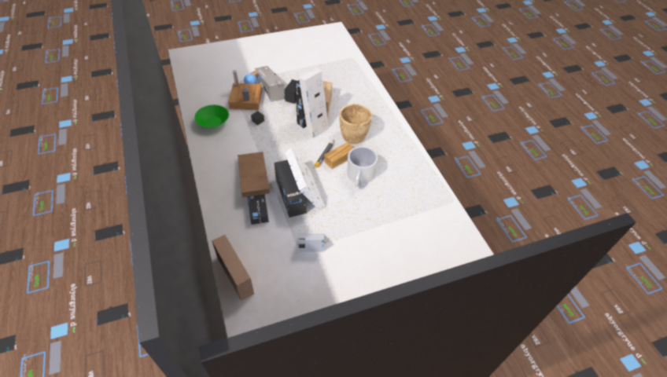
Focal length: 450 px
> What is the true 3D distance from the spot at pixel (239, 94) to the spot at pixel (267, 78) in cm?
10.5 centimetres
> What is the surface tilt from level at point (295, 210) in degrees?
90°
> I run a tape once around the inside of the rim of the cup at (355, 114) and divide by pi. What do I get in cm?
8.4 centimetres
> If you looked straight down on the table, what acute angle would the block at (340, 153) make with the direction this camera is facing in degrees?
49°
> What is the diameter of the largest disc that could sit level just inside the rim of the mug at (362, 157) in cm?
7.2 centimetres
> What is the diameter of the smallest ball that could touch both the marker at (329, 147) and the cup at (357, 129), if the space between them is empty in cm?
2.7 centimetres
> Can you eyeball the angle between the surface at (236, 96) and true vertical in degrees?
90°
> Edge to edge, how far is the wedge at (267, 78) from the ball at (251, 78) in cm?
1.5 centimetres
